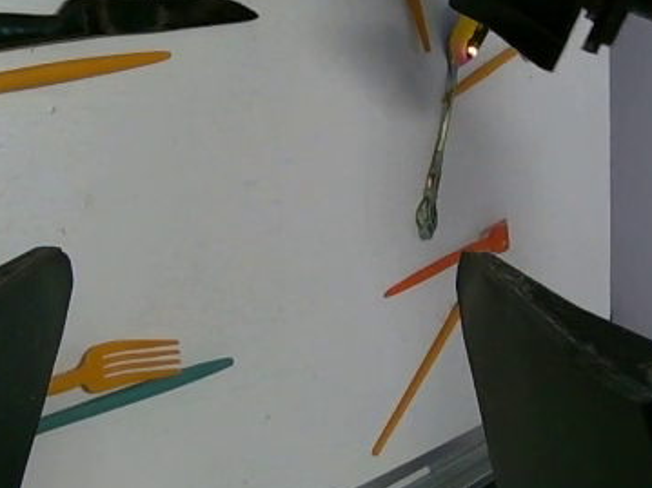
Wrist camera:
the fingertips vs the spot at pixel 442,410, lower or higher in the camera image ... Higher
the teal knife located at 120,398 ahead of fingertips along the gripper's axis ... 0.059 meters
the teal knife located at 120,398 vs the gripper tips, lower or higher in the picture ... Lower
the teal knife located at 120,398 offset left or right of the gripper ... Left: 0.076 meters
